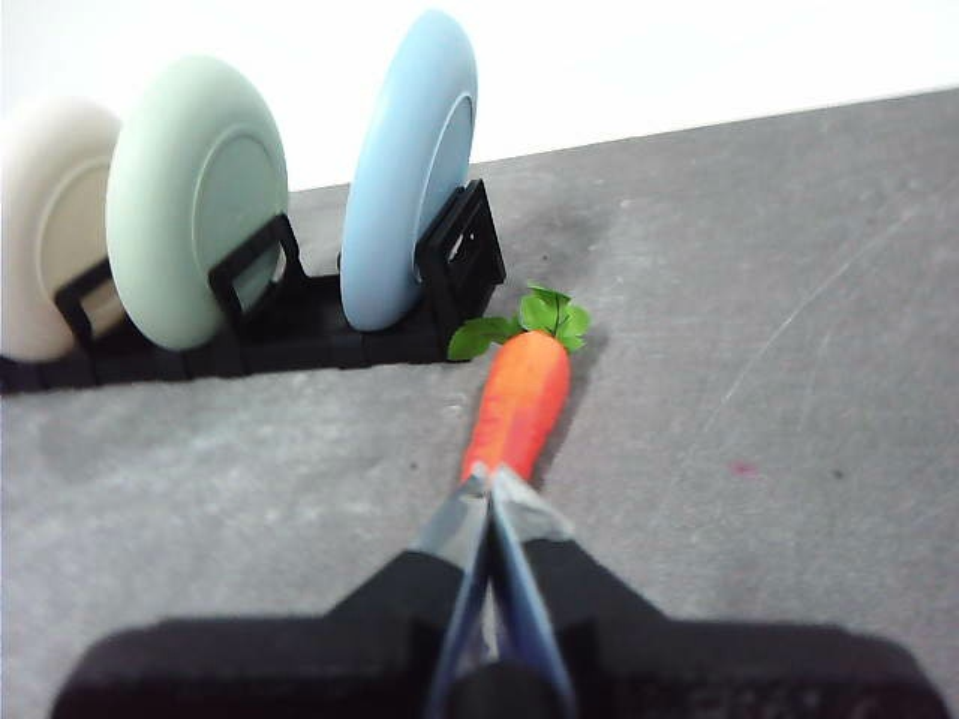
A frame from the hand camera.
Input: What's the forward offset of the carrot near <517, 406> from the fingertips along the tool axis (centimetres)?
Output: About 17.7 centimeters
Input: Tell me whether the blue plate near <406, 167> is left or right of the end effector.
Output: Left
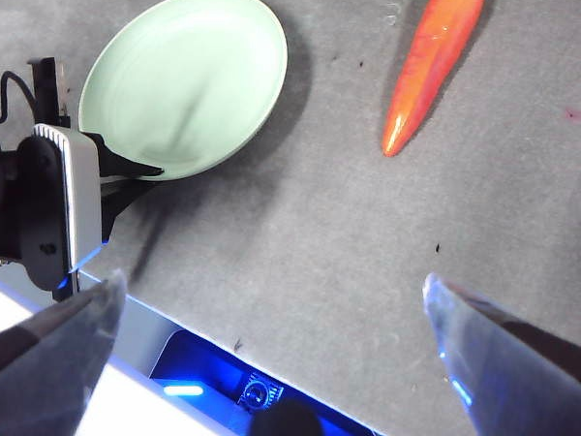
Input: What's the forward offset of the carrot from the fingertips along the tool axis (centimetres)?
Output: About 22.0 centimeters
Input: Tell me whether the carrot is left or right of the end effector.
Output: Right
